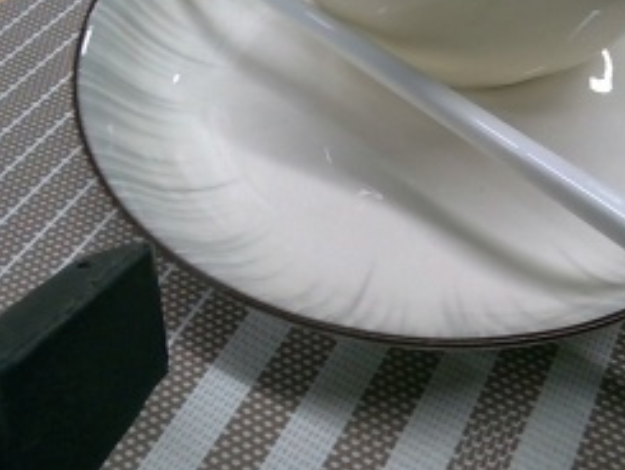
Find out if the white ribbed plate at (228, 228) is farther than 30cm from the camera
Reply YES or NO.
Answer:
NO
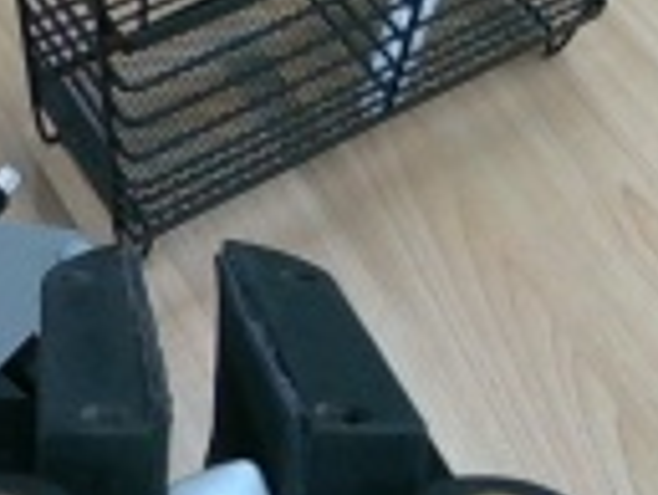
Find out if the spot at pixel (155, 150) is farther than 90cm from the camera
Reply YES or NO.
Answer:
NO
